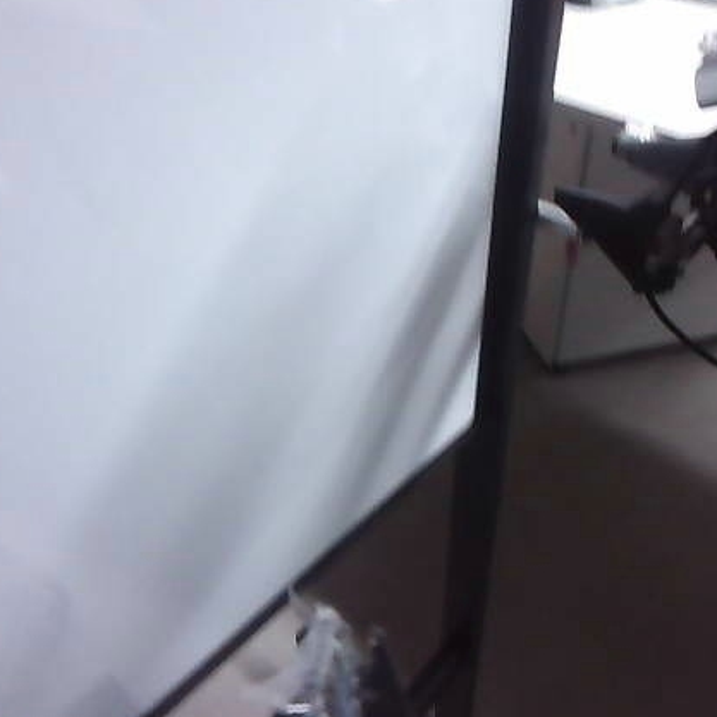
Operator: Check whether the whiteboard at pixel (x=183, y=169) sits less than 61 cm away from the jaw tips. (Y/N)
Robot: Y.
